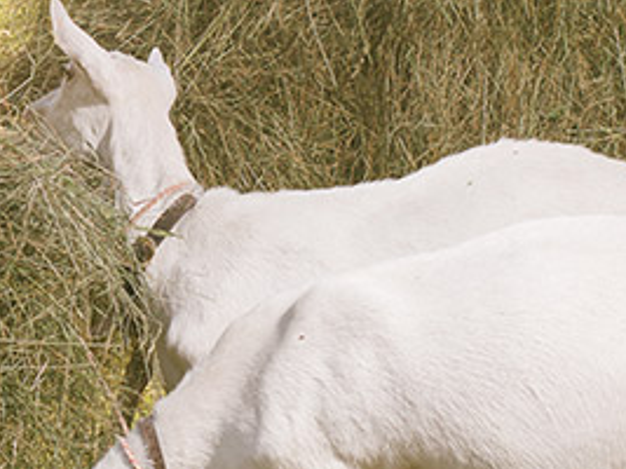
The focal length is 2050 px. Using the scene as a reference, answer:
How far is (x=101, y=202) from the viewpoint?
5167 mm

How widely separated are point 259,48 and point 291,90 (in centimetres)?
16

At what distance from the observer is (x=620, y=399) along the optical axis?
4456 millimetres

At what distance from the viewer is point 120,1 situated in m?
6.36

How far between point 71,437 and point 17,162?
27.4 inches

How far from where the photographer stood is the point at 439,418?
14.0 ft

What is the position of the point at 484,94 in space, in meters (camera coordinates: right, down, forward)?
(0.51, -0.43, 6.45)

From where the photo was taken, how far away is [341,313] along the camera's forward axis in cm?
434

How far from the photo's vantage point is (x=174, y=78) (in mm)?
6033

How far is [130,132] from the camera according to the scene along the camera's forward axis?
17.8ft

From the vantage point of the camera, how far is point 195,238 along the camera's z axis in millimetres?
5244

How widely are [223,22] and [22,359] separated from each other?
178cm

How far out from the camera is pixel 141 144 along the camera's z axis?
5.43 m

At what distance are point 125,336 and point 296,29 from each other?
153 centimetres

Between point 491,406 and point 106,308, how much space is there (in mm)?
1139

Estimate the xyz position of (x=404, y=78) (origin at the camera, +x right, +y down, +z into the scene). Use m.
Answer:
(0.27, -0.48, 6.45)

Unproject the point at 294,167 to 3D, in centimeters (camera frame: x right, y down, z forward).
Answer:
(-6, -20, 631)
